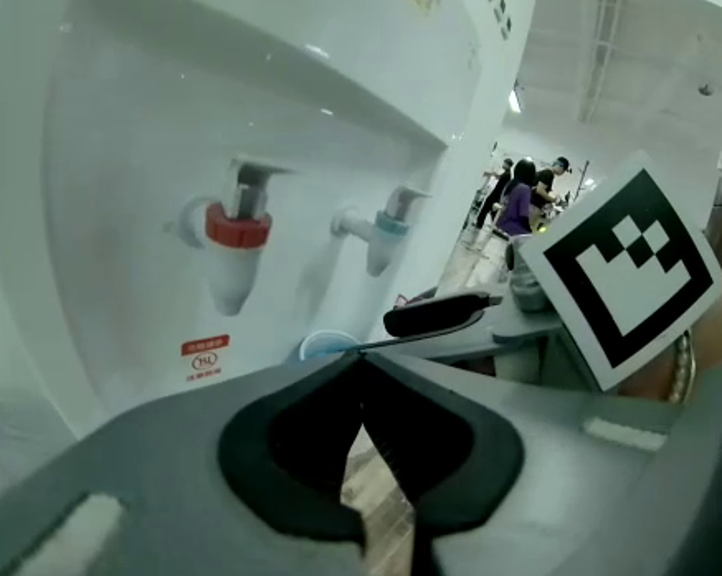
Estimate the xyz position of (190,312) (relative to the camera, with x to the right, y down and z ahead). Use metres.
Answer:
(-0.102, 0.019, 0.137)

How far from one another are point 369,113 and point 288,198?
7.6 centimetres

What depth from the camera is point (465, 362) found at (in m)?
0.11

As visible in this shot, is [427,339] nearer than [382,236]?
Yes

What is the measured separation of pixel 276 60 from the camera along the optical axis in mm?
71

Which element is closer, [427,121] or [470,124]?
[427,121]

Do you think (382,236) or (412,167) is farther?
(412,167)

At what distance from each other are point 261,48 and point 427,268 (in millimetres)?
1209

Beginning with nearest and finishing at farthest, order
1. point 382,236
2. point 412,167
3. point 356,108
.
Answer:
1. point 356,108
2. point 382,236
3. point 412,167

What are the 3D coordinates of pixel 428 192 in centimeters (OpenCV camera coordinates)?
(6.4, -8.7, 21.4)

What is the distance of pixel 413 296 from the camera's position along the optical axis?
1.29 meters

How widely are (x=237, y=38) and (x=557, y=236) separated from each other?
5.28 inches

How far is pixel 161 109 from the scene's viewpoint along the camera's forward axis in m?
0.07

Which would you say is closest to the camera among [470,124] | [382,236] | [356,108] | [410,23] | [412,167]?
[410,23]

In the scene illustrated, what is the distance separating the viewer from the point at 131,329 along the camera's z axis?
111 mm

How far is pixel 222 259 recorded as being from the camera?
0.273 feet

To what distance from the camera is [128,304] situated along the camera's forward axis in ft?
0.34

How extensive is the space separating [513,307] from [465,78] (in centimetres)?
17.6

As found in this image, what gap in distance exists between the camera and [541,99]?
3584mm

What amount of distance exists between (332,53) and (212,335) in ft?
0.59

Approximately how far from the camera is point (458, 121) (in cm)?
17.1

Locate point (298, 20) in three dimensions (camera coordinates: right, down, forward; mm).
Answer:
(-23, -94, 56)

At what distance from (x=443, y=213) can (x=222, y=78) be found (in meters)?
1.05
